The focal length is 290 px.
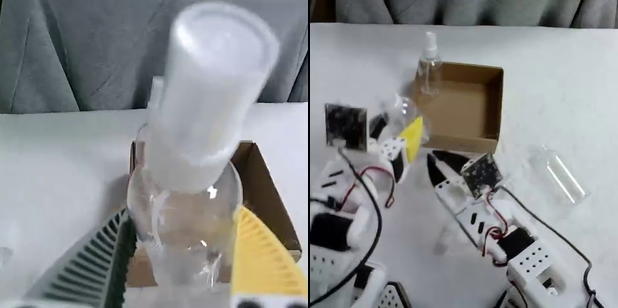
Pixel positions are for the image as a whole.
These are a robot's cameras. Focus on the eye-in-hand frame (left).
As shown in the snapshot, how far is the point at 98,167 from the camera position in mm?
401

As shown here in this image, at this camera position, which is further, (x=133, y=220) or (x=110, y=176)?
(x=110, y=176)

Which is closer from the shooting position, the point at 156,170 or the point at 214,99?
the point at 214,99

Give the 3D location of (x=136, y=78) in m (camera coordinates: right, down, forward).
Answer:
(-0.027, -0.120, 0.468)

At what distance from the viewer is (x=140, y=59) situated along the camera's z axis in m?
0.443

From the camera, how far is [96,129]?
460 mm

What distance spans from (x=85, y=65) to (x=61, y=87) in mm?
52

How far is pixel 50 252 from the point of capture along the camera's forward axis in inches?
12.19

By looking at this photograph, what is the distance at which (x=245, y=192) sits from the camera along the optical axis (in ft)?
1.245

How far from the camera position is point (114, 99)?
1.601ft

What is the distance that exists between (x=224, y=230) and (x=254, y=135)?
391mm

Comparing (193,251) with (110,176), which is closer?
(193,251)

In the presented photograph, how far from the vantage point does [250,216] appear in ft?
0.368

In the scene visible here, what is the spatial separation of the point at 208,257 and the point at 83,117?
406 millimetres

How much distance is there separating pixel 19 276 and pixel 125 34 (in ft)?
1.053

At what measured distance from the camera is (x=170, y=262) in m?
0.111

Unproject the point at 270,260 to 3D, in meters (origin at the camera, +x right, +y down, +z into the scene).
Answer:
(0.036, 0.033, 0.090)
